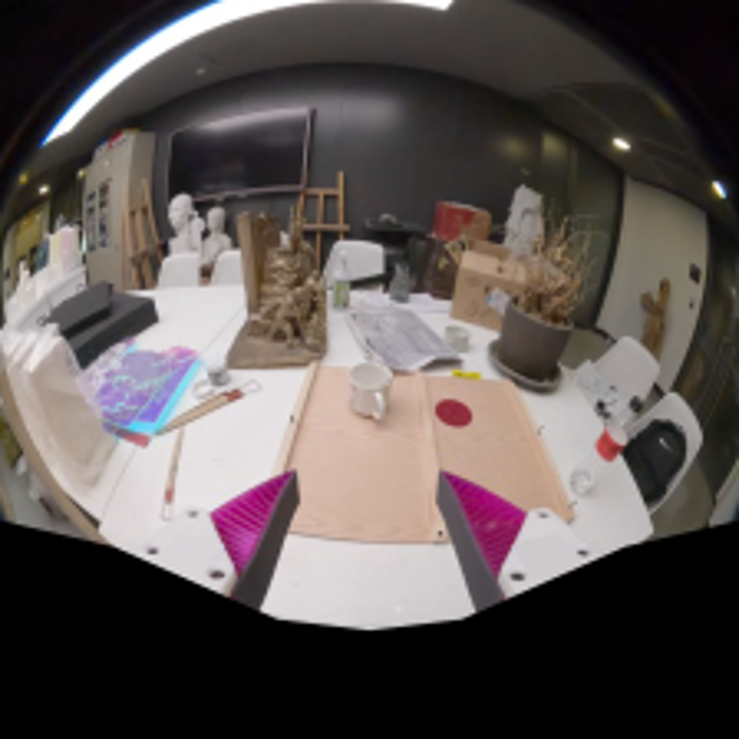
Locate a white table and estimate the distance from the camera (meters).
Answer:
(364,588), 0.314 meters

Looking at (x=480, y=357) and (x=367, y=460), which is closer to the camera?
(x=367, y=460)

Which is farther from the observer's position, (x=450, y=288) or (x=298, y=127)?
(x=298, y=127)

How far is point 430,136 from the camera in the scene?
74.87 inches

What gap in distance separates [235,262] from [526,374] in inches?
67.96

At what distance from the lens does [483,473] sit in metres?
0.50

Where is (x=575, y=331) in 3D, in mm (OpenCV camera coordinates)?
(2822, -502, 3216)

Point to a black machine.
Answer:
(100, 321)

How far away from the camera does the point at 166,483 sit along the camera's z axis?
15.43 inches

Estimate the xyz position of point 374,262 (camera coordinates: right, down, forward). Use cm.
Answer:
(2.1, -71.9, 187.6)

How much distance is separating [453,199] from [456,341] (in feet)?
6.83

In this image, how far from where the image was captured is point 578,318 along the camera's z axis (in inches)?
127.61

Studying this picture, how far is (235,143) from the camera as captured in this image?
1.74 metres

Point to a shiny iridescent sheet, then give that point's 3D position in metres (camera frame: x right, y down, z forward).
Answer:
[143, 390], at (-0.555, 0.056, 0.535)

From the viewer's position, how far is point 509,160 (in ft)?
6.50

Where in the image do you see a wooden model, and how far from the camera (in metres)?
(282, 315), 0.725 metres

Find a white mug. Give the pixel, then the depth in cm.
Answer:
[371,390], 55.5 cm

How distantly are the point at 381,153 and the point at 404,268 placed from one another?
1.73 m

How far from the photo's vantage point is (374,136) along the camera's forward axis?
1.91m

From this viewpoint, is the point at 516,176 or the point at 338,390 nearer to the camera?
the point at 338,390

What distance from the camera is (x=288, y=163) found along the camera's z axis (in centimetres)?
193.0

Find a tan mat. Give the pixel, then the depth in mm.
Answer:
(364, 473), 490 mm

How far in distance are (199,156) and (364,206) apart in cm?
174.3
